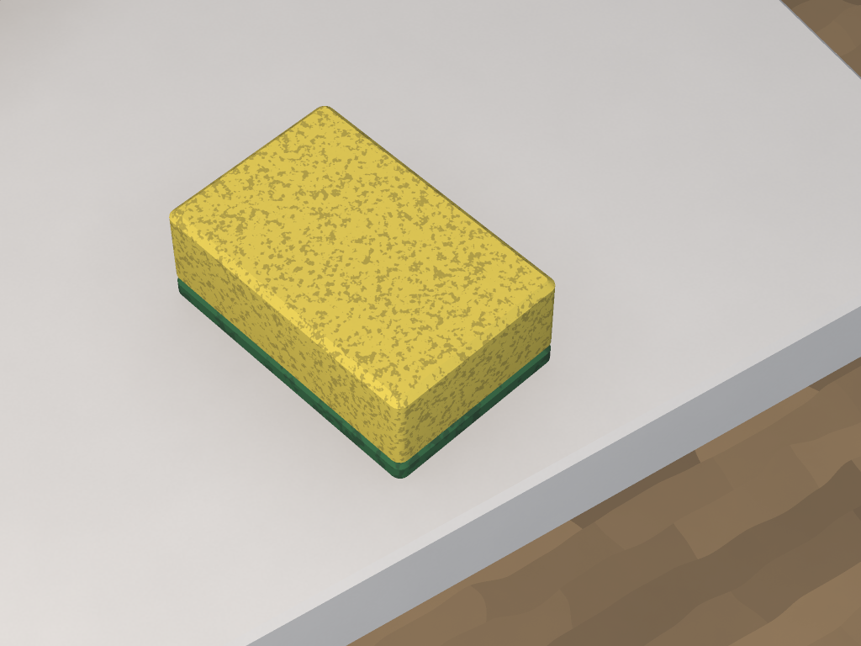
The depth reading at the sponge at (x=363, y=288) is 58.6 centimetres.
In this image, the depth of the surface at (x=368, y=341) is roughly 57.6 centimetres.
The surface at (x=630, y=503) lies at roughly 137.2 centimetres from the camera.
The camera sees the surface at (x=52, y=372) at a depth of 61.1 centimetres.
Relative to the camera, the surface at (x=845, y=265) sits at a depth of 63.3 centimetres.
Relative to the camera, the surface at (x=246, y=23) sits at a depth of 68.6 centimetres.
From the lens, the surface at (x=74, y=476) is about 59.2 centimetres away.
